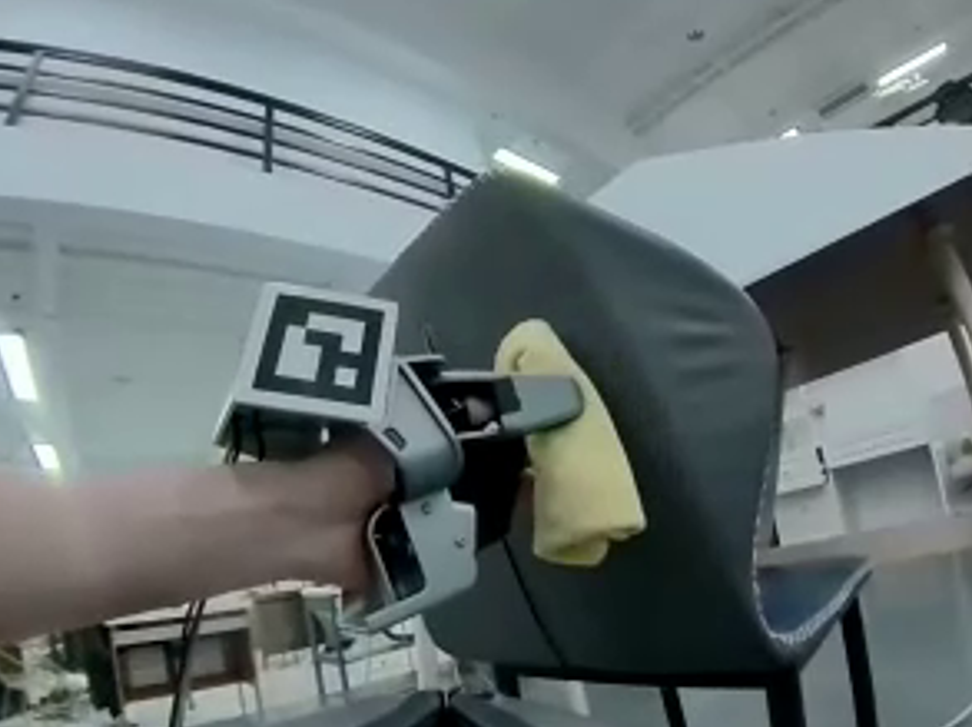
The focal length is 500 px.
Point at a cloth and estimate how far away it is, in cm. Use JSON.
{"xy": [575, 446], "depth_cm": 29.5}
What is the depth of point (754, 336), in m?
0.308
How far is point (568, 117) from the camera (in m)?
5.398
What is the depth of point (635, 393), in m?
0.310
